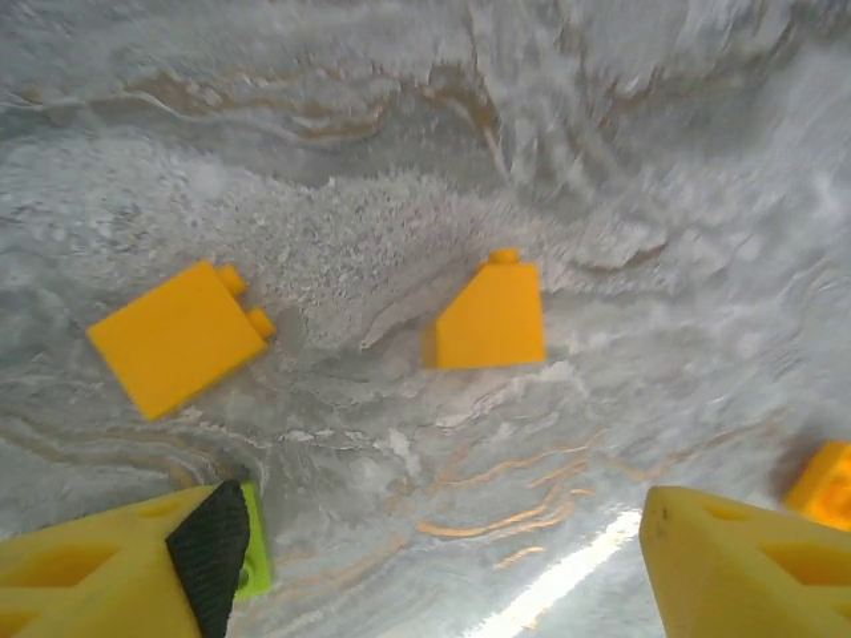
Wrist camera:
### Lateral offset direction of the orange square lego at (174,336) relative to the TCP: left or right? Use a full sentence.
The side of the gripper that the orange square lego at (174,336) is on is the left.

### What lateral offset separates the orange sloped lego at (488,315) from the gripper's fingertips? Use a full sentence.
Measured sideways from the fingers, the position of the orange sloped lego at (488,315) is 1.4 cm right.

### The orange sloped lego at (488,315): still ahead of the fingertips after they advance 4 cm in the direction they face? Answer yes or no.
Yes.

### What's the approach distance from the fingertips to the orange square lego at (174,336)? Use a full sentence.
Along where the gripper points, the separation between its tips and the orange square lego at (174,336) is 6.2 cm.

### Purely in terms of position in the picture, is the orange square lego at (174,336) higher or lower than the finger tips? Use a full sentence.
The orange square lego at (174,336) is higher in the picture.

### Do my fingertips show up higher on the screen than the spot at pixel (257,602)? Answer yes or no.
Yes.

